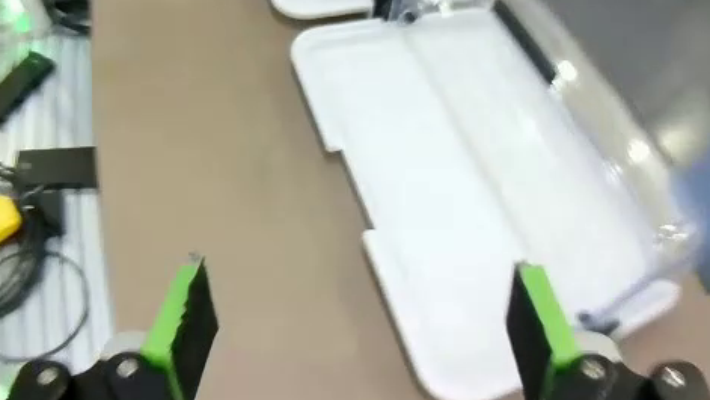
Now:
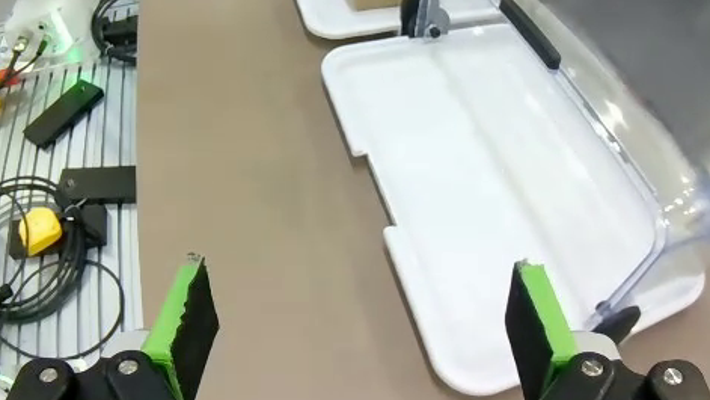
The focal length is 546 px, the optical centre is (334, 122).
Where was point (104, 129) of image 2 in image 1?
[57, 105]
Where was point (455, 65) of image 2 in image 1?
[429, 51]
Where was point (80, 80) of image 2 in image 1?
[31, 52]
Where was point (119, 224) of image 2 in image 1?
[78, 211]
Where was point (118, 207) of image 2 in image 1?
[76, 192]
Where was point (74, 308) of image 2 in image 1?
[38, 304]
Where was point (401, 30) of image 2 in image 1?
[373, 12]
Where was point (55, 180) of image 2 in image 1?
[10, 163]
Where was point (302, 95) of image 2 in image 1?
[271, 80]
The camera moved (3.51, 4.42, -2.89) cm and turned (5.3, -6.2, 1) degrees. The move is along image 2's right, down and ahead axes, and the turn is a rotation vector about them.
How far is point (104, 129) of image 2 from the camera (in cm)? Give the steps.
Match in image 1: (57, 105)
Lens distortion: too large to triangulate
Estimated depth ≈ 85.1 cm
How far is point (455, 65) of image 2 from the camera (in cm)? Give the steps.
Match in image 1: (429, 51)
Lens distortion: small
With the camera's turn undone = (429, 51) rotated by (-5.3, 6.2, -1) degrees = (489, 99)
Disparity in x = 489 - 455 = 34 px
Pixels from centre = 489 - 334 = 155 px
Depth = (focal length · move right - pixels from centre · move ahead) / disparity = (546 · 3.51 - 155 · (-2.89)) / 34 = (1916.46 - (-447.95)) / 34 = 2364.41 / 34 = 69.5 cm
